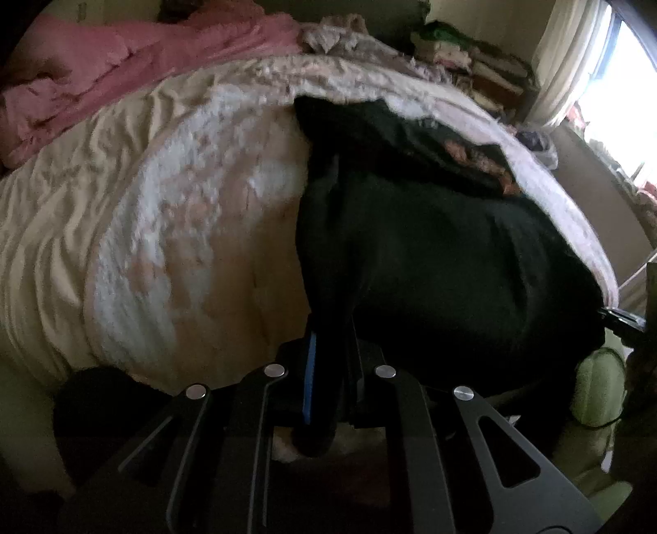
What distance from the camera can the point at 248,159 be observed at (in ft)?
0.79

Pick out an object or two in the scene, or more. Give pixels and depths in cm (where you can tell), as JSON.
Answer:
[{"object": "pink blanket", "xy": [123, 70]}, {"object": "cream sheet", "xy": [49, 222]}, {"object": "black garment", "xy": [431, 255], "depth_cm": 19.3}]

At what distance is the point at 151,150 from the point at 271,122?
16.0 cm

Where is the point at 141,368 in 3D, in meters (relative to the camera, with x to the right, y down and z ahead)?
(-0.131, 0.074, 0.130)

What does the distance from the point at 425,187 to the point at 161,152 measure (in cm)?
30.0

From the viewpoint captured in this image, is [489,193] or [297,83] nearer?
[489,193]

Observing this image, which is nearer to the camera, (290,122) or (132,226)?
(132,226)

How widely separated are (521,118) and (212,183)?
7.068 feet

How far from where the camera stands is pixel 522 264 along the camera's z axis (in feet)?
0.74

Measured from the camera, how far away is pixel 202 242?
0.17m

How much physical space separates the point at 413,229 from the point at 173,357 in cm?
20.6

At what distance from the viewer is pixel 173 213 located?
0.593 ft

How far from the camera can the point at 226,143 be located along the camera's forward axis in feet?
0.84

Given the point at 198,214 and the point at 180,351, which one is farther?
the point at 198,214

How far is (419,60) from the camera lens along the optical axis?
133.0 cm

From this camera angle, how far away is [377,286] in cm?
16.3

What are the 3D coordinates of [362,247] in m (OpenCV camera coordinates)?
(0.024, -0.010, 0.172)

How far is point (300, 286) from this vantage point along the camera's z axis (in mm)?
176
